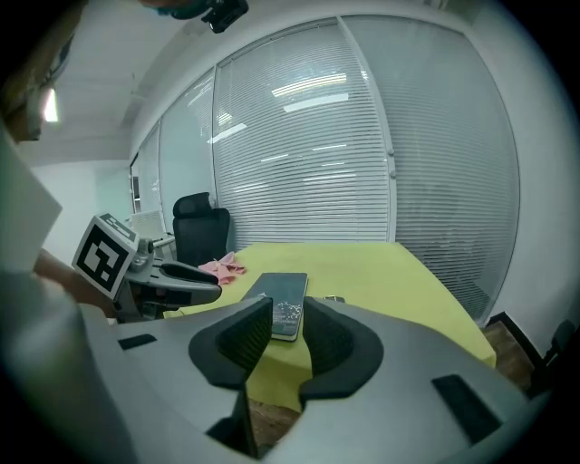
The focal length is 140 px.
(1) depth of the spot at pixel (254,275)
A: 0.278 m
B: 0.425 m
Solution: B
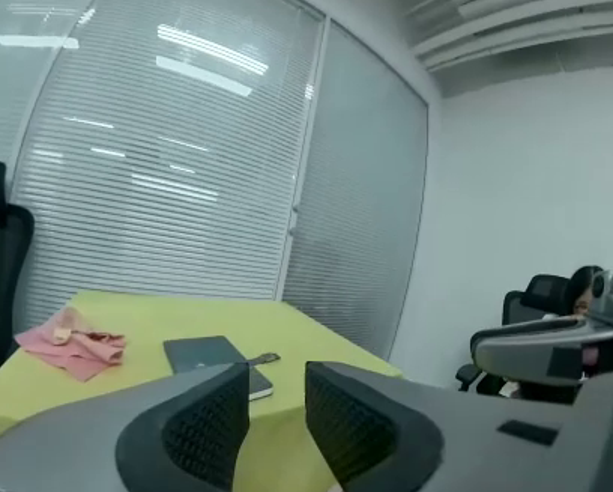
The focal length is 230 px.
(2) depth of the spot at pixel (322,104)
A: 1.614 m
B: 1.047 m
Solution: B
